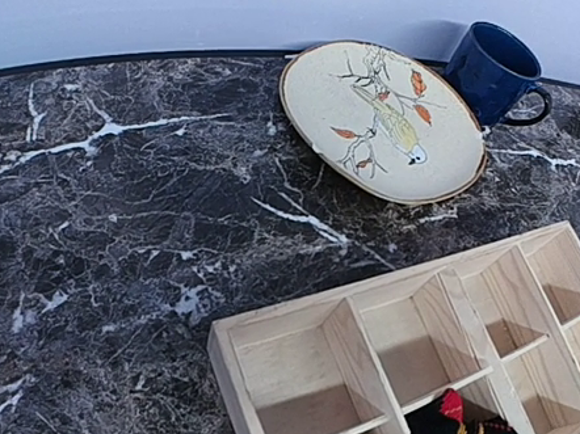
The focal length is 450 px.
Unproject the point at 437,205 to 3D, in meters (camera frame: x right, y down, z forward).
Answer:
(0.130, -0.011, 0.382)

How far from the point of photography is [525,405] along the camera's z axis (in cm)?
29.3

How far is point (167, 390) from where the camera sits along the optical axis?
0.253 m

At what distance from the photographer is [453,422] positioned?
220mm

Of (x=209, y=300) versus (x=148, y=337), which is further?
(x=209, y=300)

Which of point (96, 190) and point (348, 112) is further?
point (348, 112)

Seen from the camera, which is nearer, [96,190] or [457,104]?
[96,190]

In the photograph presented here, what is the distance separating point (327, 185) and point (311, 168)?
0.020m

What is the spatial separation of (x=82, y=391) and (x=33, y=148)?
19.5cm

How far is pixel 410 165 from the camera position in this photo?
1.260 feet

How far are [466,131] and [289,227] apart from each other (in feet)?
0.705

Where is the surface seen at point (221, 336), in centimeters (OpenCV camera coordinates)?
(-3.6, 6.1, 22.6)

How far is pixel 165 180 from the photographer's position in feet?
1.088

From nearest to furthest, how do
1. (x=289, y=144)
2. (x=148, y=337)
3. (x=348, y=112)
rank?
(x=148, y=337), (x=289, y=144), (x=348, y=112)

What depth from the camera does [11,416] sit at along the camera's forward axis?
0.219 m

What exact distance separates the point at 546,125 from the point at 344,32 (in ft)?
0.938

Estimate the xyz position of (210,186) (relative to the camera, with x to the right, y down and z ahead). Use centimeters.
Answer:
(-6.0, -2.3, 33.8)

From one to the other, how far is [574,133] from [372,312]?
43.3 cm

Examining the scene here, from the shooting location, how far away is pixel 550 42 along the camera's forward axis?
21.45 inches

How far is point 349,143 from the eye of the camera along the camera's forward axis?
1.250 ft

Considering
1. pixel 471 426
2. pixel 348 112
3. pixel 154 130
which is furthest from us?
pixel 348 112

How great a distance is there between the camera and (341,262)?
32.9 centimetres

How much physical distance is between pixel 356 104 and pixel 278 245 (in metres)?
0.168
